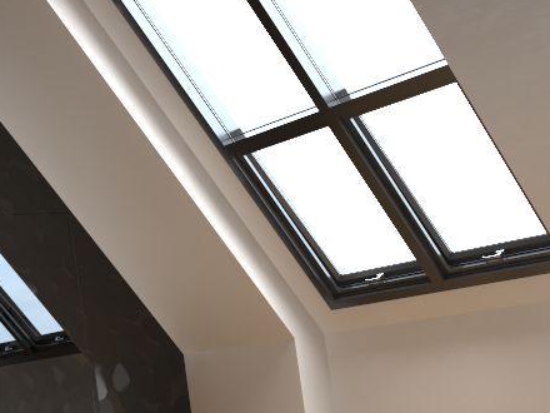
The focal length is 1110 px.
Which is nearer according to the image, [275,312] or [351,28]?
[351,28]

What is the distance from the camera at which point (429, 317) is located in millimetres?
6374

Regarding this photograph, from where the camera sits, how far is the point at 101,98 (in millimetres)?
6278

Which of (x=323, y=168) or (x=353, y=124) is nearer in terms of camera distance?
(x=353, y=124)

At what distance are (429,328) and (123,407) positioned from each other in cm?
210

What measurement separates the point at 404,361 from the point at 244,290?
1046 millimetres

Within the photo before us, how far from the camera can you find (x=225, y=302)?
6.91 m

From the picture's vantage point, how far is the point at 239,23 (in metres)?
5.79

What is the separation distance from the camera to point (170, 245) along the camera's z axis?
683 cm

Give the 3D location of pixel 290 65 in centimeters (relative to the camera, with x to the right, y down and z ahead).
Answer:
(7, -71, 569)

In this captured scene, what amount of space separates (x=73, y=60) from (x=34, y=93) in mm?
490

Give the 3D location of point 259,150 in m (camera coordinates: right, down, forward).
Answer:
(-0.09, -0.31, 6.32)

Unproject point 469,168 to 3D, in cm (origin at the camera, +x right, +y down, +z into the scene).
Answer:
(97, -19, 565)

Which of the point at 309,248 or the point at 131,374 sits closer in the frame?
the point at 309,248

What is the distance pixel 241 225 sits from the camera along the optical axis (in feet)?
21.9

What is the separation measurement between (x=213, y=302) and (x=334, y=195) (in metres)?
1.22

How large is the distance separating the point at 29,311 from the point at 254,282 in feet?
4.66

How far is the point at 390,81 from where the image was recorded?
18.0ft

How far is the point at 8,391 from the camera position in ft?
21.5

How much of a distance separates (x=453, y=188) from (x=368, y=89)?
0.69m

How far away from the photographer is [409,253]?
626 centimetres

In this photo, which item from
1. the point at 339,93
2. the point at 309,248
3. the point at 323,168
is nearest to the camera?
the point at 339,93

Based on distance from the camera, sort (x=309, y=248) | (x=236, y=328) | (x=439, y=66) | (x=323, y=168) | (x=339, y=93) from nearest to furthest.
(x=439, y=66)
(x=339, y=93)
(x=323, y=168)
(x=309, y=248)
(x=236, y=328)
